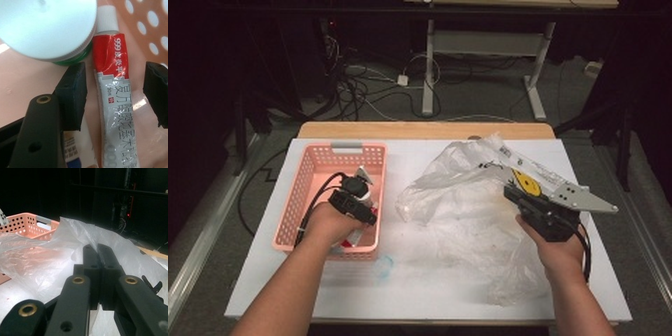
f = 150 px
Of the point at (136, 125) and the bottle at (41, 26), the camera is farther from the point at (136, 125).
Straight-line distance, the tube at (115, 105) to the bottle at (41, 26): 6.3 cm.
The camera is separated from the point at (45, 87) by 11.5 cm.
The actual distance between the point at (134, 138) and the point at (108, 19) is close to 7.7 cm.
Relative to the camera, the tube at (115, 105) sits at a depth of 9.8 cm.
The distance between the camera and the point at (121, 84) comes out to 9.7 cm.
